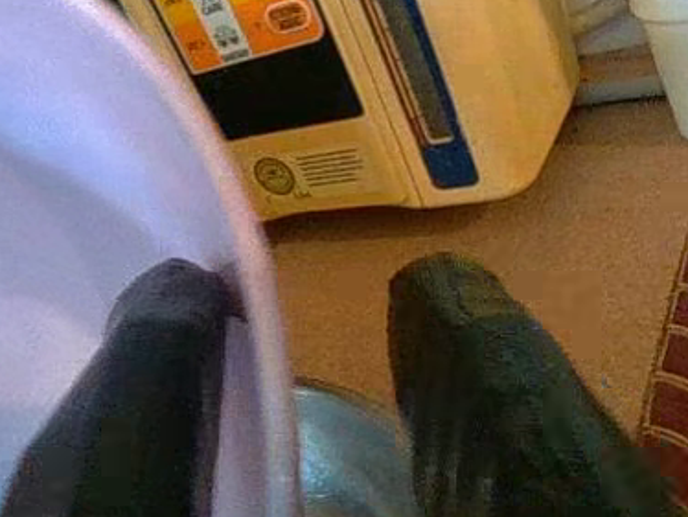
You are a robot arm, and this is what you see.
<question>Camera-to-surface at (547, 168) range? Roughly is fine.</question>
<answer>Roughly 13 in</answer>
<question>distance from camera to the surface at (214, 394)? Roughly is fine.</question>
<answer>Roughly 3 in</answer>
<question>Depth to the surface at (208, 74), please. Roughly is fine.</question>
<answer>Roughly 11 in</answer>
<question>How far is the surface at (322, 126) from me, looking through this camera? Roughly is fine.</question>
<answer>Roughly 11 in</answer>
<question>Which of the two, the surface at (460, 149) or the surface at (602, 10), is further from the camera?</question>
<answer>The surface at (602, 10)</answer>
